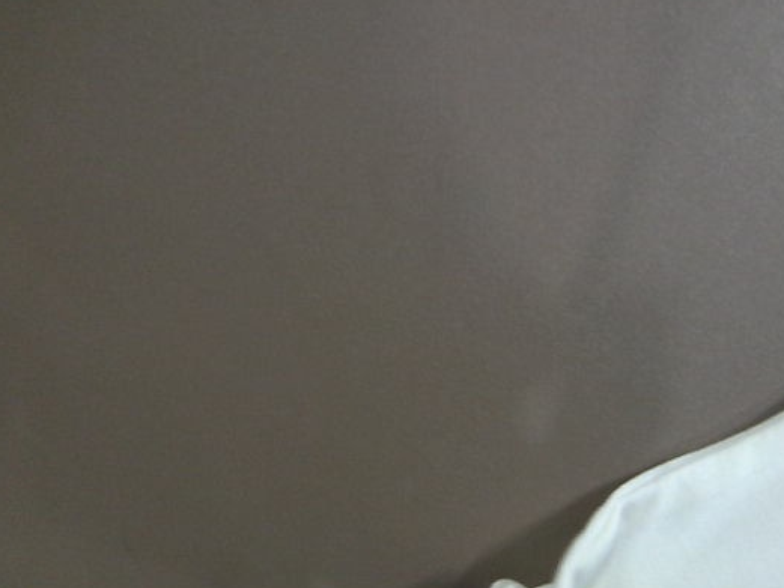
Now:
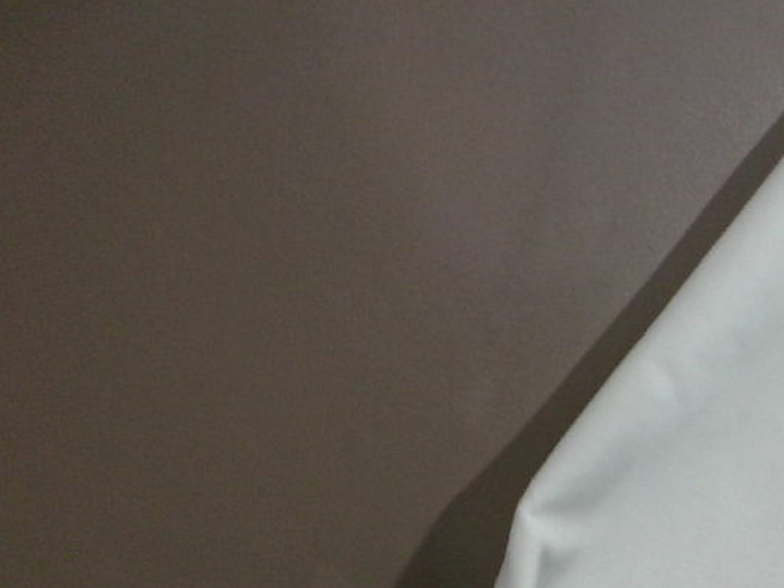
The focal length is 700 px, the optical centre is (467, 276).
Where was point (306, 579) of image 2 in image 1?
[125, 586]
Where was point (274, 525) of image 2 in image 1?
[85, 532]
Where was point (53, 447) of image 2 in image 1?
out of view
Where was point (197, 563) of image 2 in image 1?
[9, 573]
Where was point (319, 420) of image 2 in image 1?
[123, 421]
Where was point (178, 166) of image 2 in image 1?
out of view
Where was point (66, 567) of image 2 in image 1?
out of view
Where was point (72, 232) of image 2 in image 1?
out of view
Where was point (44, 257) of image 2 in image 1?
out of view
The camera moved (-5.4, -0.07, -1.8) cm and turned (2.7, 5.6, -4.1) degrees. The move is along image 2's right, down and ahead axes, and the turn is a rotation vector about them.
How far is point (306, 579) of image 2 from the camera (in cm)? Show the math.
In image 1: (125, 586)
Lens distortion: small
With the camera's turn undone = (125, 586) rotated by (-2.7, -5.6, 4.1) degrees = (2, 616)
Parallax in x = 2 - 306 = -304 px
Pixels from centre = 2 - 467 = -465 px
Depth = (focal length · move right - pixels from centre · move ahead) / parallax = (700 · (-5.4) - (-465) · (-1.8)) / (-304) = (-3780 - 837) / (-304) = -4617 / (-304) = 15.2 cm
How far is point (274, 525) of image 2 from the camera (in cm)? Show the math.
In image 1: (85, 532)
Lens distortion: small
With the camera's turn undone = (85, 532) rotated by (-2.7, -5.6, 4.1) degrees = (-38, 555)
Parallax in x = -38 - 274 = -312 px
Pixels from centre = -38 - 467 = -505 px
Depth = (focal length · move right - pixels from centre · move ahead) / parallax = (700 · (-5.4) - (-505) · (-1.8)) / (-312) = (-3780 - 909) / (-312) = -4689 / (-312) = 15.0 cm
